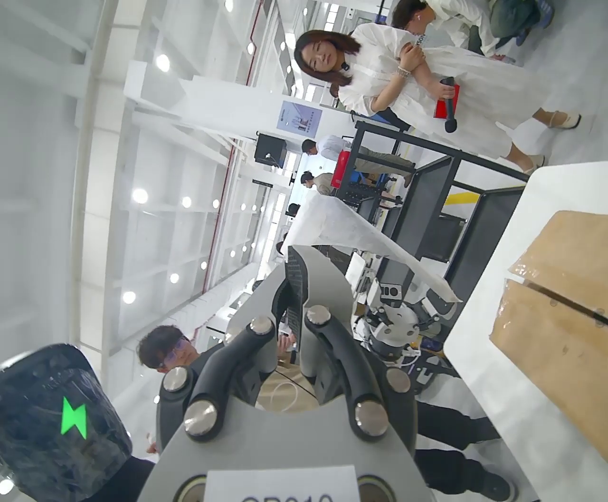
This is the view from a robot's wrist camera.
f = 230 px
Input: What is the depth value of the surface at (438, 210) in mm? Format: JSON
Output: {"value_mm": 777}
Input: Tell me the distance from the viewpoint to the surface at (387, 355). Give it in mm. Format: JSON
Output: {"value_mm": 403}
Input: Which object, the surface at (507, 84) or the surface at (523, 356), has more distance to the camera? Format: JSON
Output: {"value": "surface at (507, 84)"}
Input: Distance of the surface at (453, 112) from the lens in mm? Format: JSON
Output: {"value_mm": 1012}
